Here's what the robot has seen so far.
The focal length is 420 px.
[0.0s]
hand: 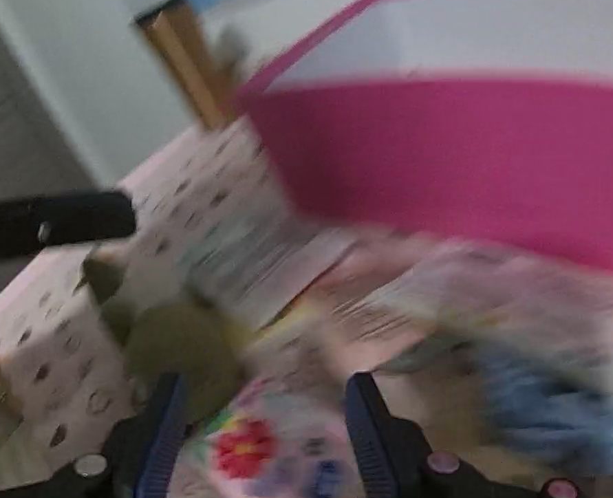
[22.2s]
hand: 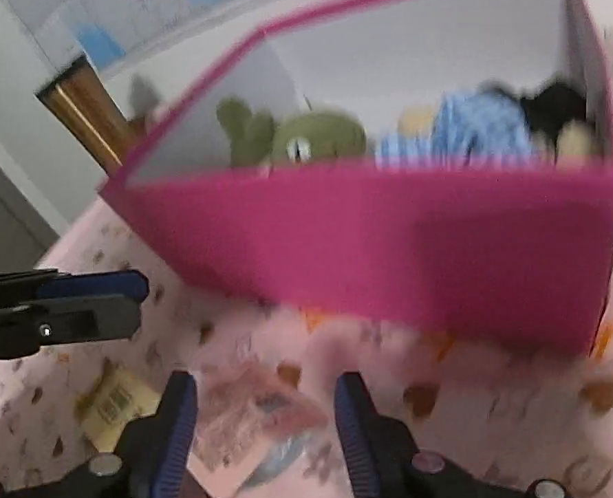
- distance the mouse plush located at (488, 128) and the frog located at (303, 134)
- Approximately 5.3 inches.
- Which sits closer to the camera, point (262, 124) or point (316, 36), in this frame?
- Point (262, 124).
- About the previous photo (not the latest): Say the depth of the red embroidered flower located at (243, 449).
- Approximately 6.2 inches.
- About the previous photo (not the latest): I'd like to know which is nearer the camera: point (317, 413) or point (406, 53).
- Point (317, 413).
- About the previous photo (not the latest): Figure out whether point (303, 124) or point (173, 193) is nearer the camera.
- Point (303, 124).
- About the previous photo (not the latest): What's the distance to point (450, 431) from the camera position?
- Approximately 5.6 inches.
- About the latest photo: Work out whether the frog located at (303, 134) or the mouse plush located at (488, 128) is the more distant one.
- The frog.
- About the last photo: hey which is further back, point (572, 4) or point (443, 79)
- Point (443, 79).
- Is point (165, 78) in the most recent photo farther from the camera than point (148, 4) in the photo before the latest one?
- Nope.
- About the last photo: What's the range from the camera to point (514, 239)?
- Approximately 5.1 inches.
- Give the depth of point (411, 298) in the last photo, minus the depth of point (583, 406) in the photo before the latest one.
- 2.8 inches.
